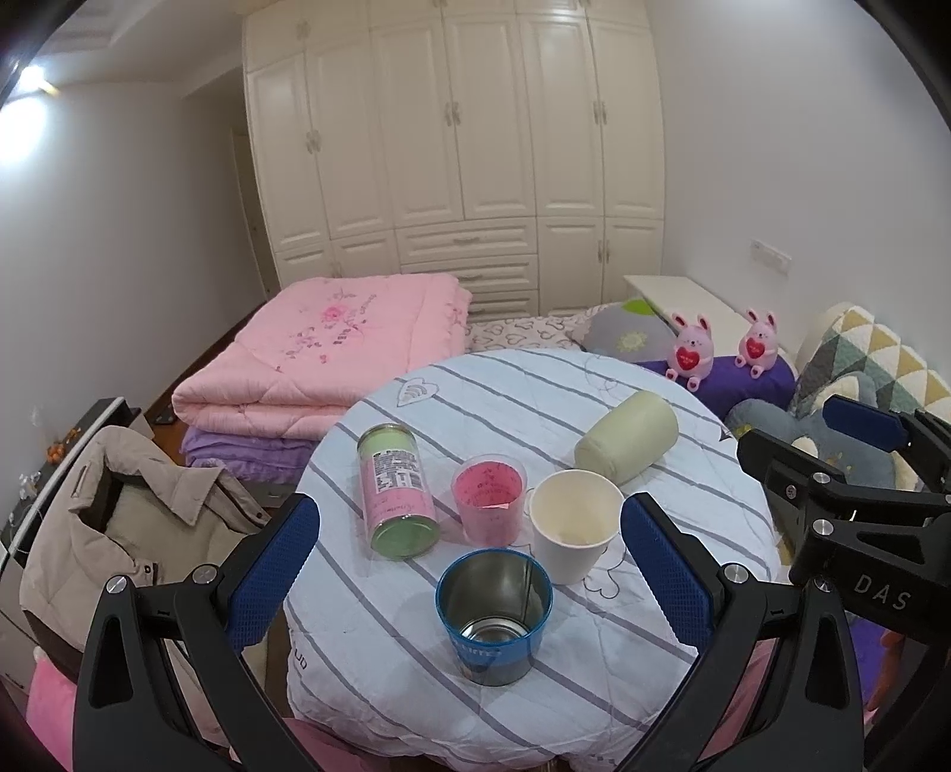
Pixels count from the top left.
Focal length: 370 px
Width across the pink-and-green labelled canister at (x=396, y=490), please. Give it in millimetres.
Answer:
60 millimetres.
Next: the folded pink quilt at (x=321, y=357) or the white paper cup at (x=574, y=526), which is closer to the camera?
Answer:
The white paper cup.
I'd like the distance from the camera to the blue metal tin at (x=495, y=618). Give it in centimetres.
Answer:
25.6 centimetres.
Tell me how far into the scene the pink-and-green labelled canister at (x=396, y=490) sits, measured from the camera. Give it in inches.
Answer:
12.1 inches.
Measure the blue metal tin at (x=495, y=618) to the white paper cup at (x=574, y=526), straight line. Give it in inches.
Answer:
4.3 inches.
